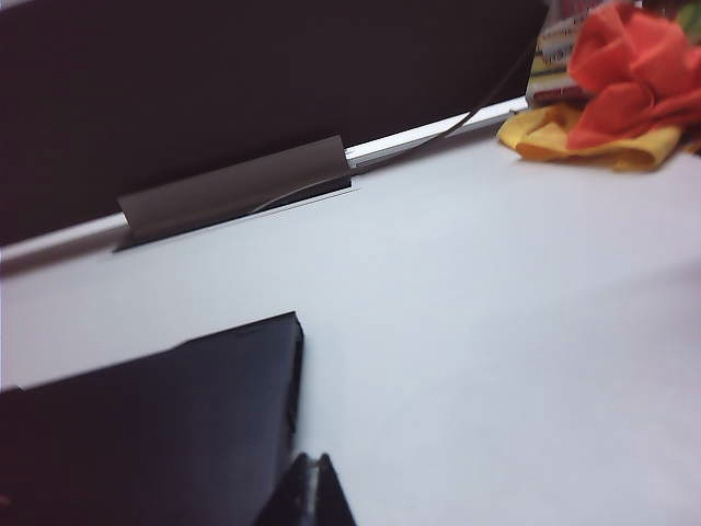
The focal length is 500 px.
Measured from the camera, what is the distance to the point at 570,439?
0.258 meters

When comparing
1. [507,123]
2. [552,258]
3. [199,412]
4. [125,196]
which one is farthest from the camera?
[125,196]

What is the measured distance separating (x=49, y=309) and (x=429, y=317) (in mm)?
493

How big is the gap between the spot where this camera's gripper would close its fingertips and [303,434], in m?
0.229

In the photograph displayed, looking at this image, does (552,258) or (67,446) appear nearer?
(67,446)

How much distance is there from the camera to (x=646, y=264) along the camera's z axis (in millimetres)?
368

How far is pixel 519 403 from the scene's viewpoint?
288mm

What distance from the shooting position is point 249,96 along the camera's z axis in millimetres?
736

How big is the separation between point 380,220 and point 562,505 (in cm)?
38.5

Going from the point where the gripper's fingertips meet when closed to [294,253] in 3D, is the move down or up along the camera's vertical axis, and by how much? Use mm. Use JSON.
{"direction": "up", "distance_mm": 46}

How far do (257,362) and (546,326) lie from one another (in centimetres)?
20.4

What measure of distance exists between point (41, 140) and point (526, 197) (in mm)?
694

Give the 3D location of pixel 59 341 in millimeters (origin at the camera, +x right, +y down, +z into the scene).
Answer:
(-315, 85, 531)

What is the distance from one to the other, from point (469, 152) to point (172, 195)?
18.02 inches

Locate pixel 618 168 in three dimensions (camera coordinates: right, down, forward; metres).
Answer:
(0.271, -0.097, 0.519)

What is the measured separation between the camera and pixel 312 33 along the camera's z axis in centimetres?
70.4

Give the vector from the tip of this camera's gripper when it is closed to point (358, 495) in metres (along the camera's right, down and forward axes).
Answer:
(0.010, 0.086, 0.167)

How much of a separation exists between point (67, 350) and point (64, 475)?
225mm

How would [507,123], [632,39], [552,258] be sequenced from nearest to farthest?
[552,258], [632,39], [507,123]

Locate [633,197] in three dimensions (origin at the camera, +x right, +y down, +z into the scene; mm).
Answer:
(253, -58, 457)

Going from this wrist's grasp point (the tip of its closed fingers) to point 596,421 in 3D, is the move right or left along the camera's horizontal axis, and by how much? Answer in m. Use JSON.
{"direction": "right", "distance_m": 0.135}

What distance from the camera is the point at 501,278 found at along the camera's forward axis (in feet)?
1.326

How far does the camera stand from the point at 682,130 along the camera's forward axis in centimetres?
52.9

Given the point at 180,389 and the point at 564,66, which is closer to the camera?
the point at 180,389

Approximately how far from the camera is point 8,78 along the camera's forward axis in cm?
69.3

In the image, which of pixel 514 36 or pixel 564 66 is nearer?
pixel 564 66

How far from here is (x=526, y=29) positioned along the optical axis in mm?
733
